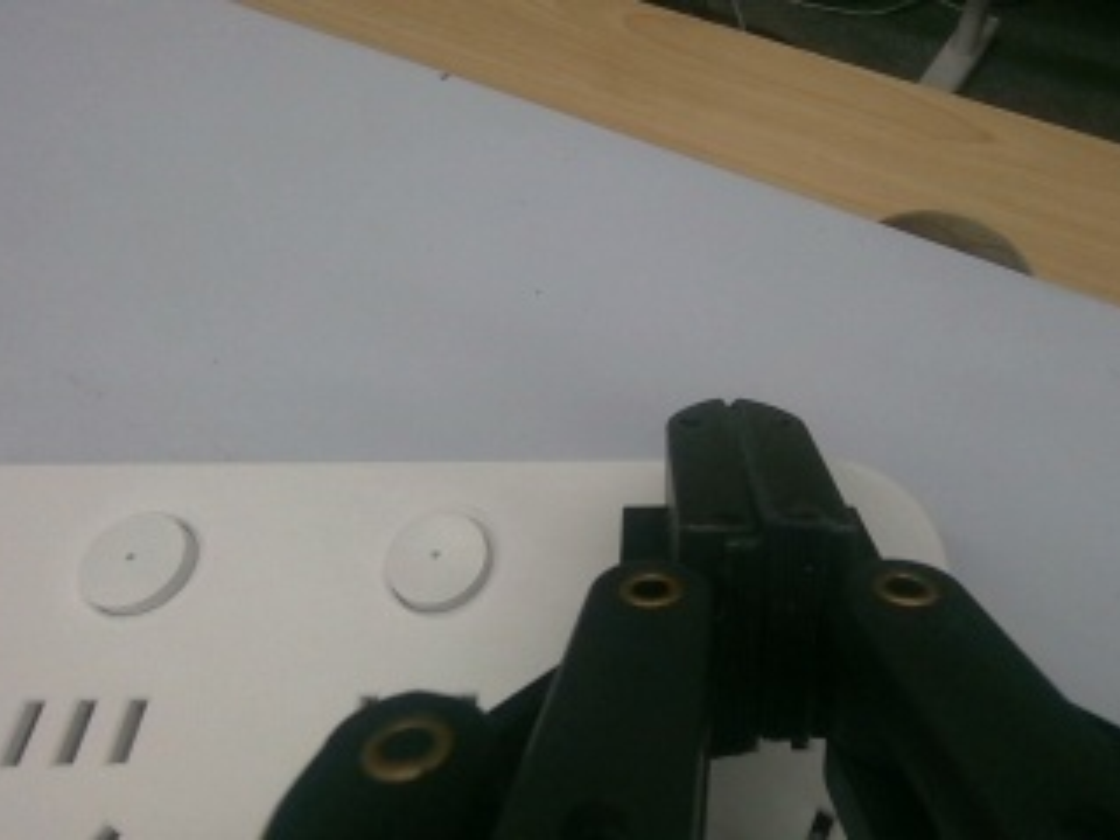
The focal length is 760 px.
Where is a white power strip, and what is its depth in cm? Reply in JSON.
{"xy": [166, 614], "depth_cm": 10.3}
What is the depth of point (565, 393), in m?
0.165
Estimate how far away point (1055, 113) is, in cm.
136.9
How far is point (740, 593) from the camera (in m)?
0.070
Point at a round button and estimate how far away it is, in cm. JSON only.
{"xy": [138, 561], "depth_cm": 10.6}
